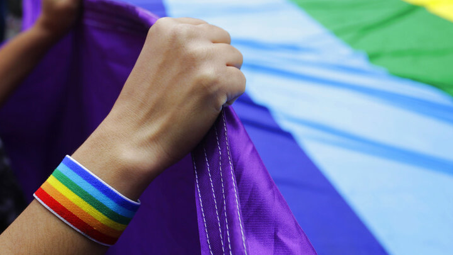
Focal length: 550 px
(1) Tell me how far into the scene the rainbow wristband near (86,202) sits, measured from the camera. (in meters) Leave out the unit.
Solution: 0.361
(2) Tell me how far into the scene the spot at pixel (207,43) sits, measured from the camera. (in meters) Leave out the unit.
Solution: 0.400
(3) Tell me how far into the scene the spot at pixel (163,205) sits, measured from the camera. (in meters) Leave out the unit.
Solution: 0.498
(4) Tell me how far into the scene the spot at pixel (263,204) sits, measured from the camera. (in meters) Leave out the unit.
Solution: 0.380
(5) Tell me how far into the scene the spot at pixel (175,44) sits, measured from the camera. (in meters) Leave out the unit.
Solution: 0.397
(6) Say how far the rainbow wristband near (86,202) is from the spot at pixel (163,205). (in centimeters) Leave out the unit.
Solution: 14.5
